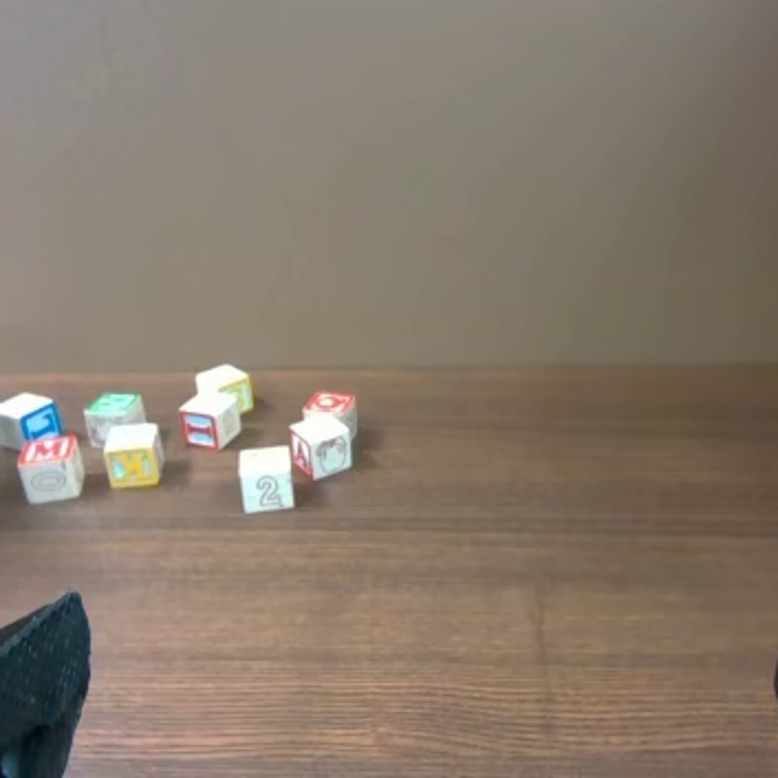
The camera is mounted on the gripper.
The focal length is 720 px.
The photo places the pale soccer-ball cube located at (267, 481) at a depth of 432 millimetres.
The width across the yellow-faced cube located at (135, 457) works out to 36 millimetres.
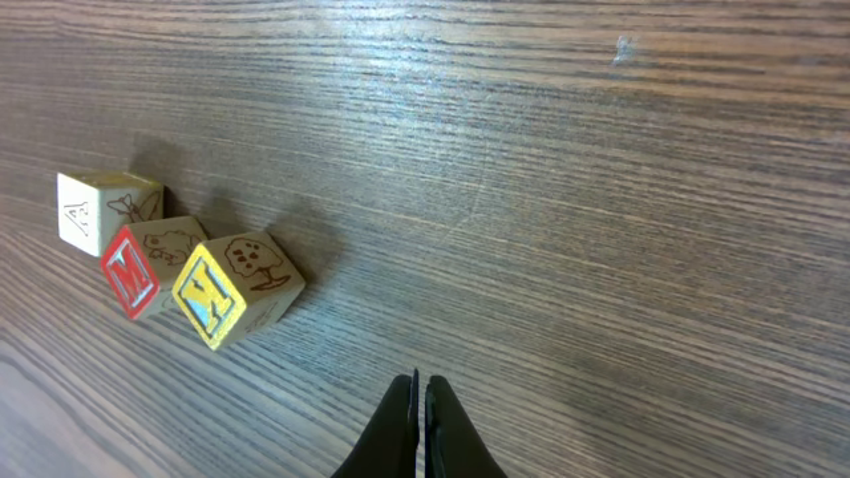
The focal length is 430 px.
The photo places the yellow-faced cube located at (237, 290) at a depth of 144 millimetres.
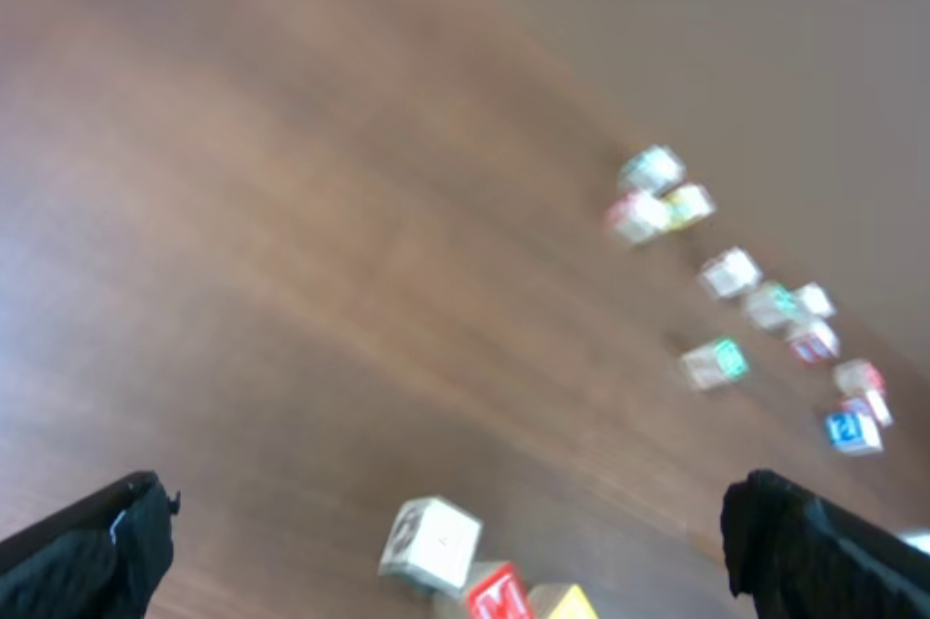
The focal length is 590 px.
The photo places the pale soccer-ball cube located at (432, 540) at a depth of 257 millimetres.
